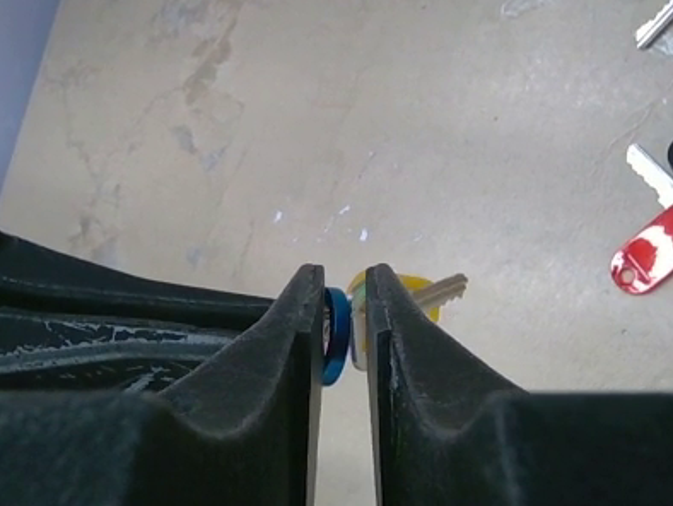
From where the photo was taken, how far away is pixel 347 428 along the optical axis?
37.5 cm

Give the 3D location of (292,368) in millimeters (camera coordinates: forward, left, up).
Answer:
(90, 6, -15)

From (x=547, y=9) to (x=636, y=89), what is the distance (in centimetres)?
6.7

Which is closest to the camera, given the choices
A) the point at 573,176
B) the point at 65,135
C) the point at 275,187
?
the point at 573,176

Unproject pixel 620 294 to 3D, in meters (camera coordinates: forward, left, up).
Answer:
(0.292, -0.124, -0.018)

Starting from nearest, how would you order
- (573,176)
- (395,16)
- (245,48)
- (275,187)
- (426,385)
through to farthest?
(426,385) → (573,176) → (395,16) → (275,187) → (245,48)

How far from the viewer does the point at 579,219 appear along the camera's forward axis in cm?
30.7

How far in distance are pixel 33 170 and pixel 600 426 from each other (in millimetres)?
708

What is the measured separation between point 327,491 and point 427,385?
1.042 feet

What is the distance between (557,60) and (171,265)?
12.07 inches

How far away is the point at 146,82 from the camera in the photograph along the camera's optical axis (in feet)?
1.831

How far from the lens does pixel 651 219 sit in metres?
0.287

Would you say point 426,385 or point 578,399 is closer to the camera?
point 578,399

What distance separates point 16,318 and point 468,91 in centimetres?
26.9

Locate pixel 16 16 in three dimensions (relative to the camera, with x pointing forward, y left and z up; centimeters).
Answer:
(69.8, 34.0, 25.1)

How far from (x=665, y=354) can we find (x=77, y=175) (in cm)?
50.7

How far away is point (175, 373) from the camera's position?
0.499 feet

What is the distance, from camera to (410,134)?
376mm

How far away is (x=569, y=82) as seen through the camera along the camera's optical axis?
319mm

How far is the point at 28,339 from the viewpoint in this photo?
0.147 meters

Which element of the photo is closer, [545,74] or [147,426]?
[147,426]

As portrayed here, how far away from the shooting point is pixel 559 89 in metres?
0.322
